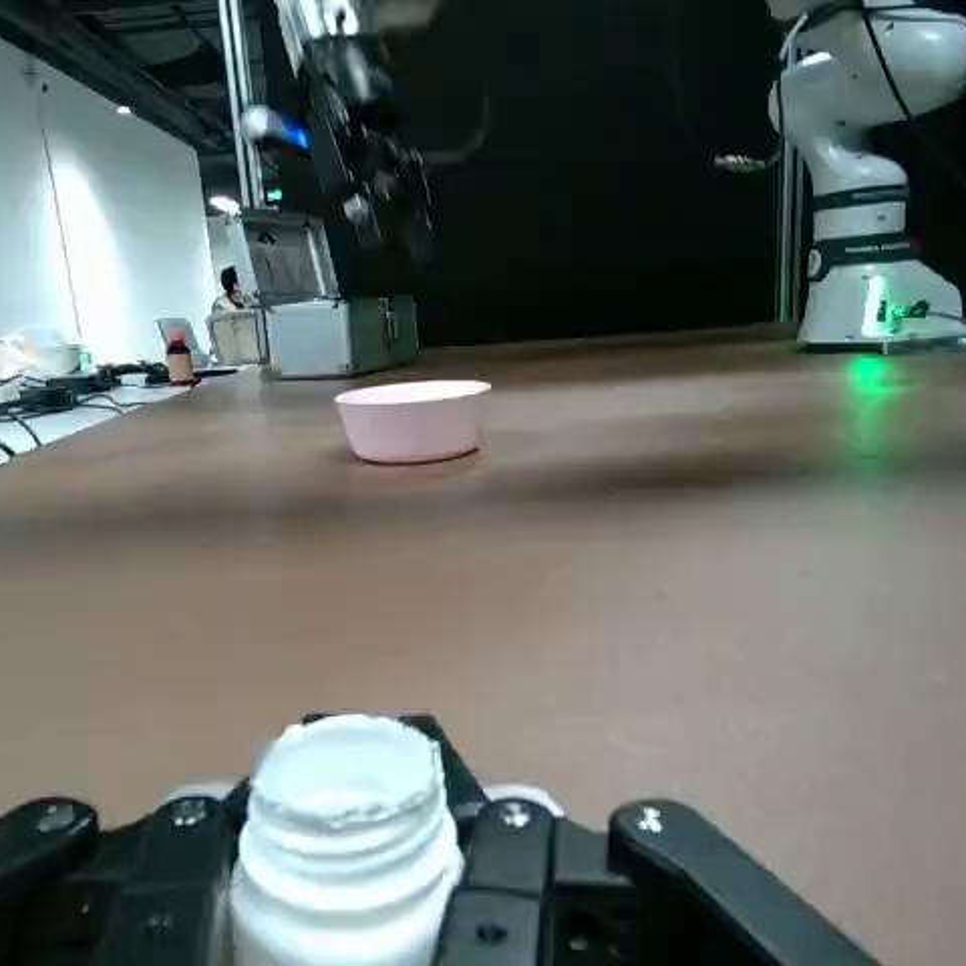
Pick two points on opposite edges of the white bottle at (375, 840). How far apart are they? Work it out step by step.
True size ~ 2.9 cm
Edge pixels: (238, 840), (455, 840)
Apparent size = 455 - 238 = 217 px
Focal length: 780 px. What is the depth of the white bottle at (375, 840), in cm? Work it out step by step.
Distance = focal length * true size / apparent size = 780 * 2.9 / 217 = 10.4 cm
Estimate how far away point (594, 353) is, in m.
1.298
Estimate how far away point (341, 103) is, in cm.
68.0
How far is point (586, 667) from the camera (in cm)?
24.7
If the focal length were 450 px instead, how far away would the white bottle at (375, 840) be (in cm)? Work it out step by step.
Distance = focal length * true size / apparent size = 450 * 2.9 / 217 = 6.0 cm
